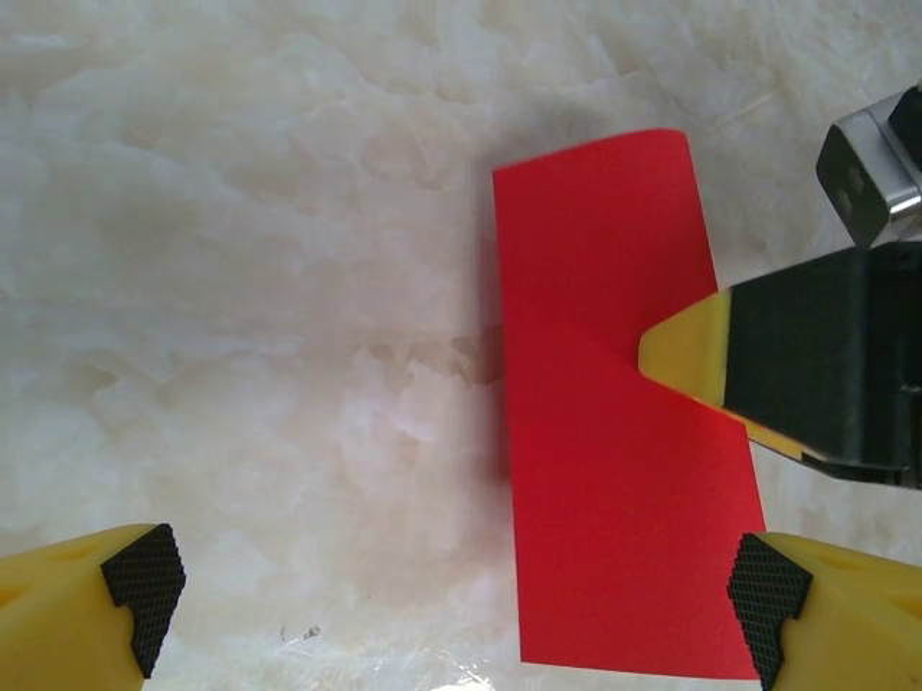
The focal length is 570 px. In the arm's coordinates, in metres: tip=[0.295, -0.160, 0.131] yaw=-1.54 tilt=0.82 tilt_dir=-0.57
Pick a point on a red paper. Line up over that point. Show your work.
Red paper: pixel (636, 493)
Going straight down, the gripper lands at: (275, 506)
Offset right in the picture ≈ 0.102 m
Offset up in the picture ≈ 0.006 m
Picture right, in the arm's axes = (cos(yaw), sin(yaw)) = (cos(-1.54), sin(-1.54)) = (0.031, -1.000)
Picture up, in the arm's axes = (-sin(yaw), cos(yaw)) = (1.000, 0.031)
Move = offset right * picture right + offset up * picture up = 0.102 * (0.031, -1.000) + 0.006 * (1.000, 0.031) = (0.009, -0.102) m
New position = tip + move = (0.295, -0.160) + (0.009, -0.102) = (0.304, -0.262) m
Length of the move = sqrt(0.009^2 + (-0.102)^2) = 0.102 m
Lined up to begin with (within 0.02 m)? 0.102 >= 0.02, so no
